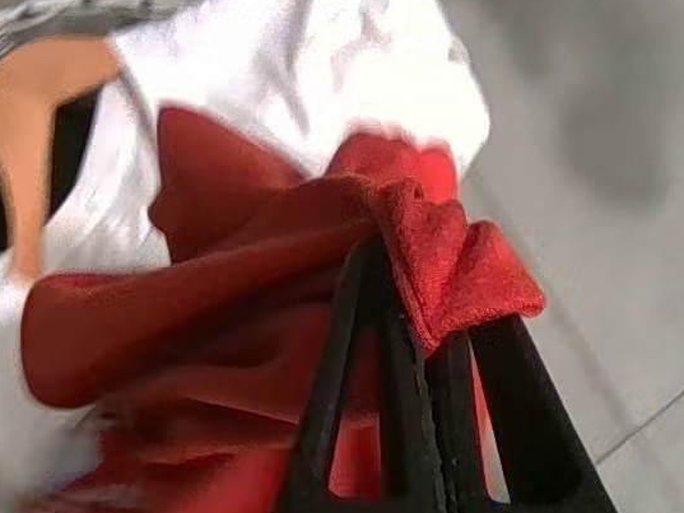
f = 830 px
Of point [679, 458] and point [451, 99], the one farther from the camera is point [679, 458].
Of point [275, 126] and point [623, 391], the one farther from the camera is point [623, 391].
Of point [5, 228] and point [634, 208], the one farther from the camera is point [634, 208].
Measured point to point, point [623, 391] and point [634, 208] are twenty-four centimetres apart.
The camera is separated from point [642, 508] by one hundred two centimetres.
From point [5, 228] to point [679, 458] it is eighty-six centimetres.
